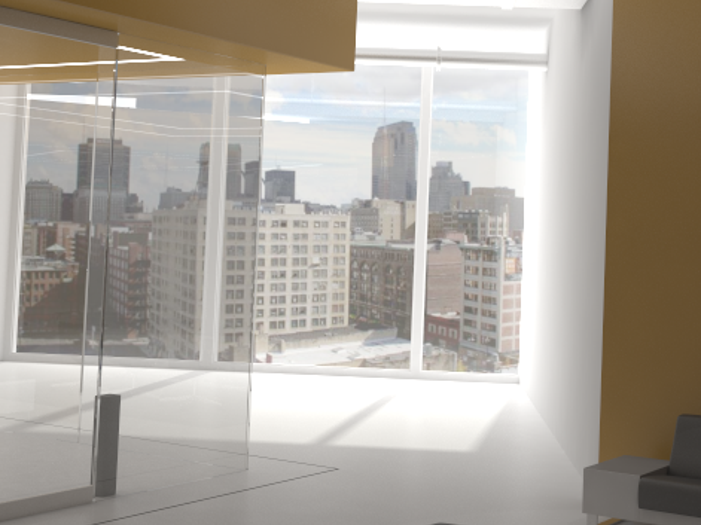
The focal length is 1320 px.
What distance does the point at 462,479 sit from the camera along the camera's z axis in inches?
422

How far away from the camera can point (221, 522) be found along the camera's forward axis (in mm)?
8829

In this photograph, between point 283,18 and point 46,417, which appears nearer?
point 46,417

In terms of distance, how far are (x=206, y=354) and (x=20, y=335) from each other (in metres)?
1.91

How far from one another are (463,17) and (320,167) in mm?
3844

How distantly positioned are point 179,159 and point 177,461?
7.42 feet

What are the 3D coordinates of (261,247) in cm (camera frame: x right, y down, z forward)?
(-123, -21, 1825)

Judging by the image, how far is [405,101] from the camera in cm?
1811

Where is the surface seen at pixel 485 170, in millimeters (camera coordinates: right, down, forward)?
(1862, -1269, 18063)

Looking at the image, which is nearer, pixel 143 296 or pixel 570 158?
pixel 143 296

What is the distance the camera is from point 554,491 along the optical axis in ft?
34.0

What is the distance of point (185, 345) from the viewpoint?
10.1m

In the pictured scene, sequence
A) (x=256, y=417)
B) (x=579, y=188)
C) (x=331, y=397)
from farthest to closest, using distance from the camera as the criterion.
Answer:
(x=331, y=397)
(x=256, y=417)
(x=579, y=188)

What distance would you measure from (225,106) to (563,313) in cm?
429

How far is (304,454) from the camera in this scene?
11656 mm

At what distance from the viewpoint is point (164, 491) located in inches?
386

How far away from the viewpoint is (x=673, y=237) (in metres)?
9.69

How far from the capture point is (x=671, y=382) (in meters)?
9.70

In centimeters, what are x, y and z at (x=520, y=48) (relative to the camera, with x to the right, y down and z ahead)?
(226, -285, 1736)

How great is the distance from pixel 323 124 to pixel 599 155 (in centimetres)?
810

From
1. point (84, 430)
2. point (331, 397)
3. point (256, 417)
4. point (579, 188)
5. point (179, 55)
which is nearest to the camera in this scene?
point (84, 430)

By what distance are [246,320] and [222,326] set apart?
0.30m

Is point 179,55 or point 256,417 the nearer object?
point 179,55
